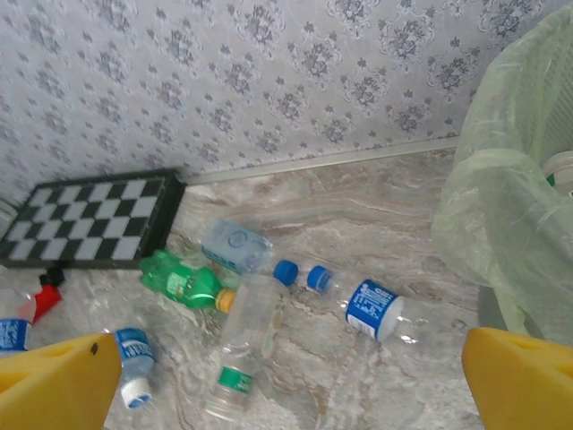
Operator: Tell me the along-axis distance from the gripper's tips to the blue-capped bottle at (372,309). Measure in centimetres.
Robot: About 22.5 centimetres
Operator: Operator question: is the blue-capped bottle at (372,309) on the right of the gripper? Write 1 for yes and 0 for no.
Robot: 1
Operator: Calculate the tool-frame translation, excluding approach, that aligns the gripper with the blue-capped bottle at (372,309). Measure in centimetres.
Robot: Right 9.0 centimetres; down 17.8 centimetres
